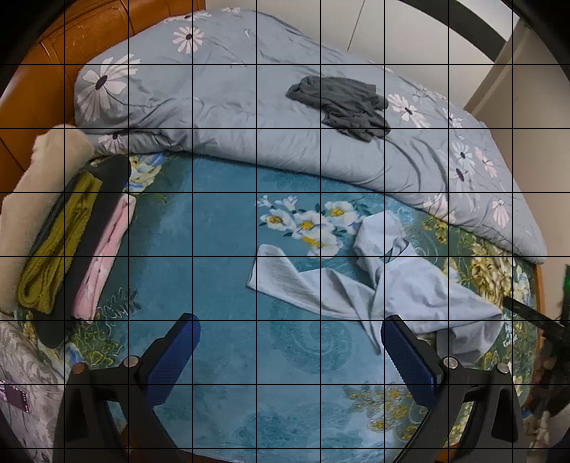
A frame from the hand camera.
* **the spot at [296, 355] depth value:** 33.6 centimetres
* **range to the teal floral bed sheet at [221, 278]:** 37.3 centimetres
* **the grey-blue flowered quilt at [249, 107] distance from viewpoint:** 50.8 centimetres
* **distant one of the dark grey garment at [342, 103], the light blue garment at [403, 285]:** the dark grey garment
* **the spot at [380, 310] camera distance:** 37.4 centimetres
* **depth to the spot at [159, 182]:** 43.2 centimetres
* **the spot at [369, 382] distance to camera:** 32.2 centimetres
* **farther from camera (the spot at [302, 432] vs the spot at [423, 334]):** the spot at [423, 334]
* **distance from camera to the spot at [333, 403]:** 30.4 centimetres
